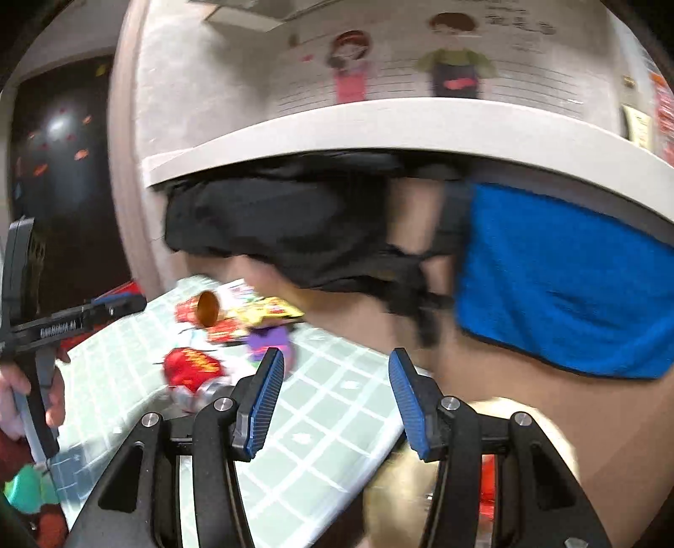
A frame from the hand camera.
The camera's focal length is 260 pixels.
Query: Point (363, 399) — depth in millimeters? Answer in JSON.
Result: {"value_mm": 301}
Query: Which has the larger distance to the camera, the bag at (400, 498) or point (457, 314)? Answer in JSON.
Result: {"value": "point (457, 314)"}
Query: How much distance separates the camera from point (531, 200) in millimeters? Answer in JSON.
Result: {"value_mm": 177}
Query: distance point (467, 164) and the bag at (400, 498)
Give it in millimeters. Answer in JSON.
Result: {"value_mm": 325}
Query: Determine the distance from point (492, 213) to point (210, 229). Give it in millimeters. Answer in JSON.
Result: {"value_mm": 515}
